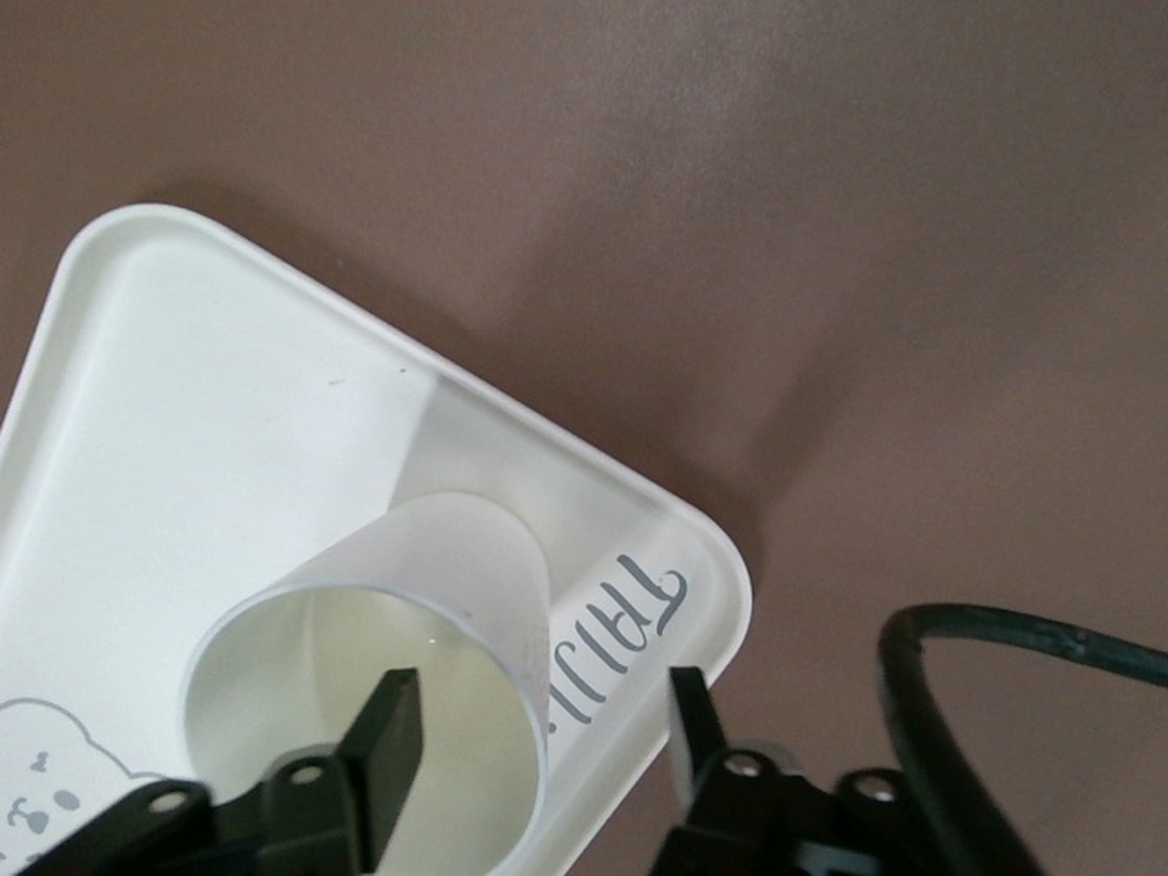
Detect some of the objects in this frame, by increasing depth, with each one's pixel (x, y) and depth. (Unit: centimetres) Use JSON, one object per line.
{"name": "white cup", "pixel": [449, 586], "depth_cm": 15.3}
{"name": "white plastic tray", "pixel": [192, 418], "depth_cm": 21.3}

